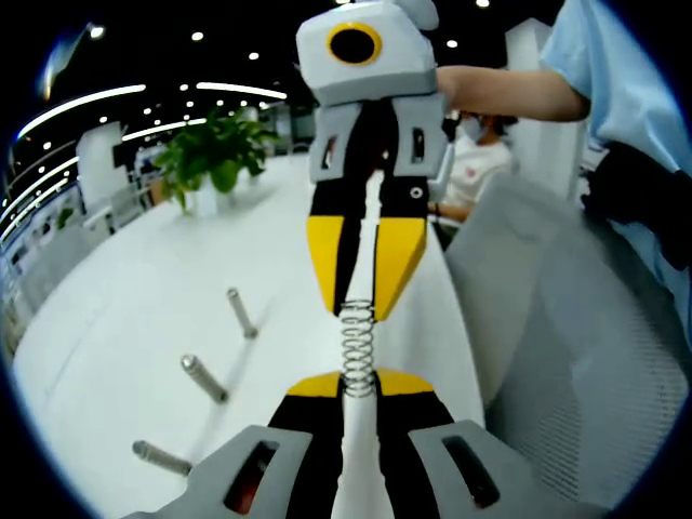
> Pick the farther one: the spot at pixel column 237, row 347 or the spot at pixel column 471, row 135.
The spot at pixel column 471, row 135 is more distant.
> What's the camera depth reading for the spot at pixel column 188, row 425?
The spot at pixel column 188, row 425 sits about 0.122 metres away.
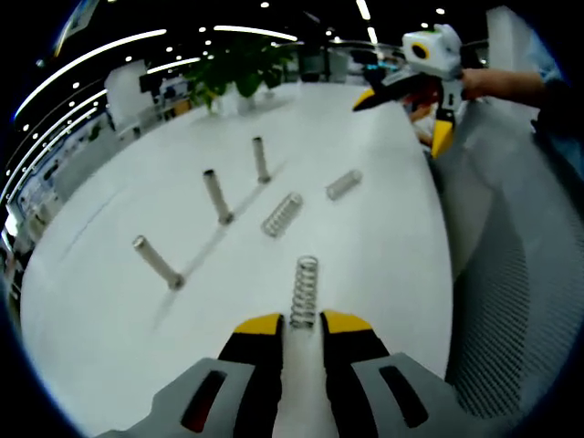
> Pick the farther one: the spring located at column 306, row 290 or the spot at pixel column 151, row 240.
The spot at pixel column 151, row 240 is more distant.
> What's the camera depth reading for the spot at pixel column 336, row 314?
The spot at pixel column 336, row 314 sits about 0.103 metres away.
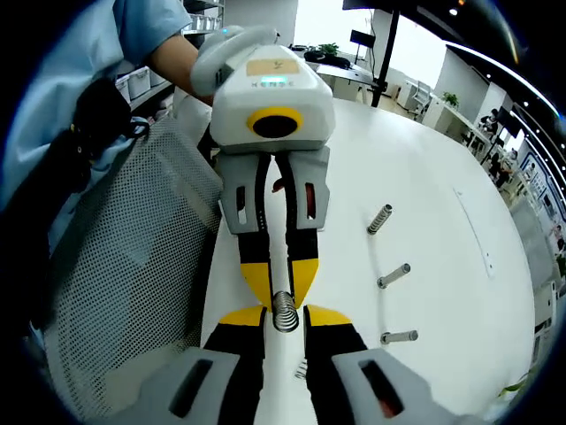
> Pick the farther one: the spot at pixel column 263, row 93 or the spot at pixel column 168, row 243.
The spot at pixel column 168, row 243 is more distant.
> What's the camera depth reading for the spot at pixel column 303, row 284?
The spot at pixel column 303, row 284 sits about 0.137 metres away.
